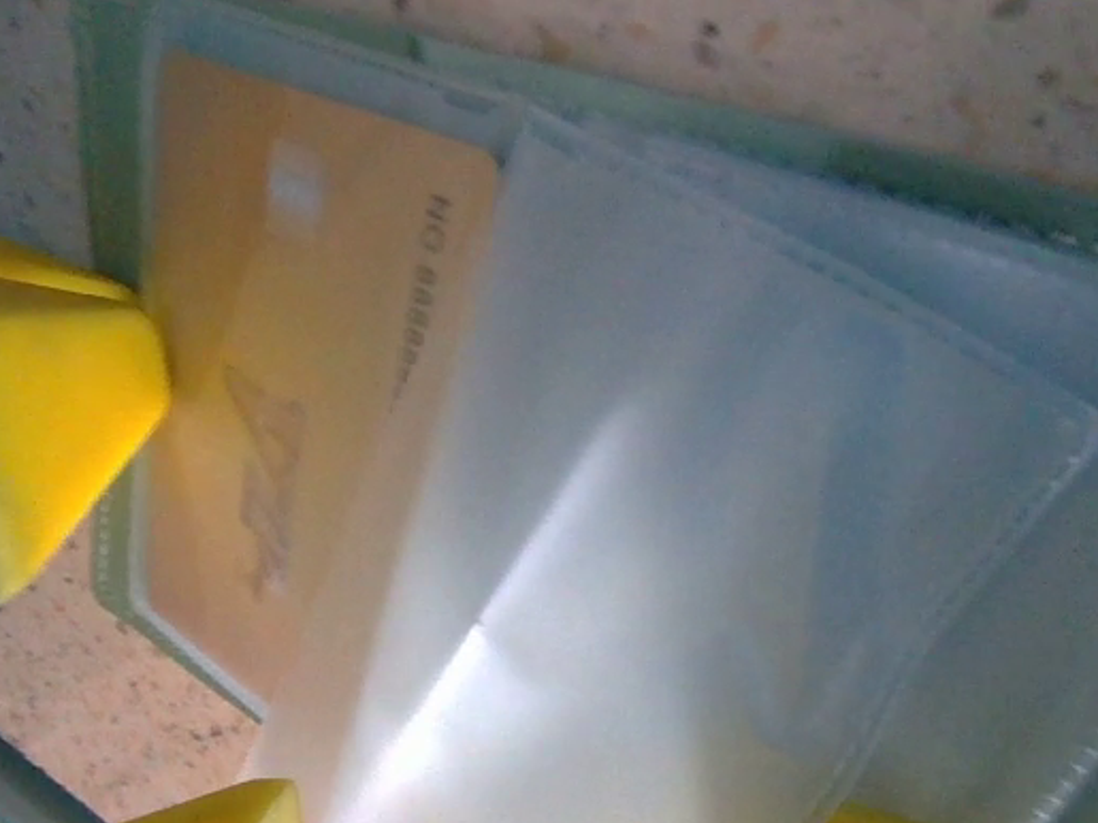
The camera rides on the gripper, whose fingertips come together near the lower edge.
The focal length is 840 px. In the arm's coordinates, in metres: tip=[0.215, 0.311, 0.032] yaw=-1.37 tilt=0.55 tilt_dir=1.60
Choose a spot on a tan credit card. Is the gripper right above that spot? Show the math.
Tan credit card: pixel (318, 222)
Spot straight below the gripper: (548, 771)
Error right in the picture ≈ -0.040 m
Error up in the picture ≈ 0.061 m
Picture right, in the arm's axes = (cos(yaw), sin(yaw)) = (cos(-1.37), sin(-1.37)) = (0.199, -0.980)
Picture up, in the arm's axes = (-sin(yaw), cos(yaw)) = (0.980, 0.199)
Move = error right × picture right + error up × picture up = -0.040 × (0.199, -0.980) + 0.061 × (0.980, 0.199) = (0.052, 0.051) m
Goal = tip + move = (0.215, 0.311) + (0.052, 0.051) = (0.267, 0.362) m
Length of the move = √(0.052² + 0.051²) = 0.073 m
Lined up (within 0.02 m)? 0.073 ≥ 0.02, so no
